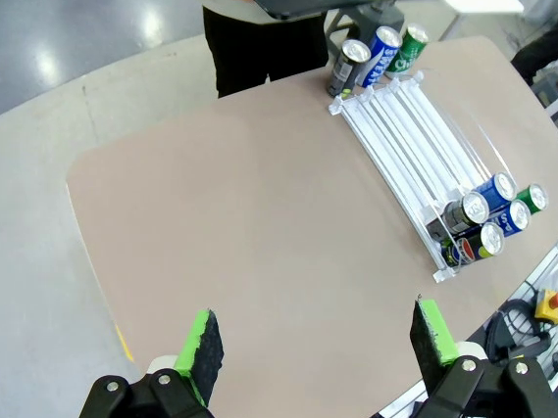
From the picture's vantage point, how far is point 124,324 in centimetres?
46.5

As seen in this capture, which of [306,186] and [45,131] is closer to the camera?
[306,186]

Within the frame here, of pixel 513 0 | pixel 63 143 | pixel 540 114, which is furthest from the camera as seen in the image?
pixel 63 143

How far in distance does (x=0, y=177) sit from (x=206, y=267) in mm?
1455

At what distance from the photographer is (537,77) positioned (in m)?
2.09

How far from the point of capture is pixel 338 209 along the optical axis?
584mm

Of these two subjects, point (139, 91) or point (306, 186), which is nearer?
point (306, 186)

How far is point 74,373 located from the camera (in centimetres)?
111.9

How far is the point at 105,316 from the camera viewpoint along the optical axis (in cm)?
122.2

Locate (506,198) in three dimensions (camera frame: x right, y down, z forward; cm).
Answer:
(36.1, -1.9, 48.4)

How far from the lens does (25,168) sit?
134.0 cm

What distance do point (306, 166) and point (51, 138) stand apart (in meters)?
1.41

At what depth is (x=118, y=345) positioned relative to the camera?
3.923ft

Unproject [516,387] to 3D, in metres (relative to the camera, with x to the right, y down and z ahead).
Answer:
(0.066, 0.050, 0.074)

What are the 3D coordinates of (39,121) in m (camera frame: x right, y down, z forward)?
(-1.172, -0.429, 1.426)

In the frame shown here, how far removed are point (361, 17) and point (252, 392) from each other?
166.3cm

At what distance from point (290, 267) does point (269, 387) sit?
184 mm

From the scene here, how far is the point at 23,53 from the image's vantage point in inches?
60.51

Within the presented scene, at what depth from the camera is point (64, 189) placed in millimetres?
1349

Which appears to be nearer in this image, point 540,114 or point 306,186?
point 306,186

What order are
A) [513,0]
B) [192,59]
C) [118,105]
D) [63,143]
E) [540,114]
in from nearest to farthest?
[540,114] < [513,0] < [63,143] < [118,105] < [192,59]

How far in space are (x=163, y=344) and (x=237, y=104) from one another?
419 millimetres

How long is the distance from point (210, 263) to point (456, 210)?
0.39 m
